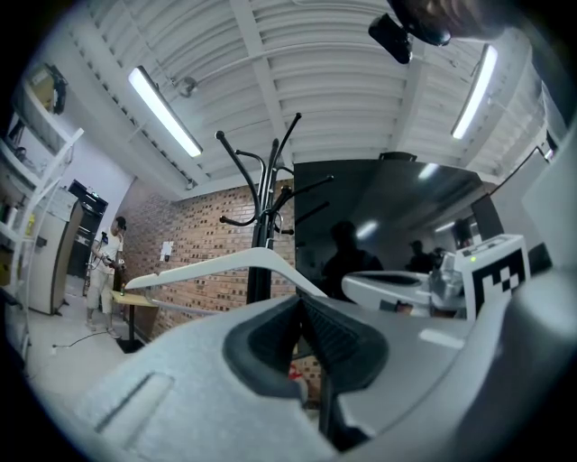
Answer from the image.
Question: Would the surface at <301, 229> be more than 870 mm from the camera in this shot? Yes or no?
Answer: no

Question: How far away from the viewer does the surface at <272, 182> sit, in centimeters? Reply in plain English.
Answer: The surface at <272, 182> appears at a camera distance of 38.0 cm.

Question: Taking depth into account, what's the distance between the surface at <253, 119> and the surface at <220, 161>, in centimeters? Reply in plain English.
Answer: The distance separating the surface at <253, 119> and the surface at <220, 161> is roughly 81.7 cm.

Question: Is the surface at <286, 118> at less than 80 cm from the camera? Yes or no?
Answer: no

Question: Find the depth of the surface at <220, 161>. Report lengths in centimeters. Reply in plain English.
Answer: Relative to the camera, the surface at <220, 161> sits at a depth of 170.9 cm.

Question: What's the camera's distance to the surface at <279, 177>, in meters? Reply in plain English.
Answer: The surface at <279, 177> appears at a camera distance of 1.624 m.

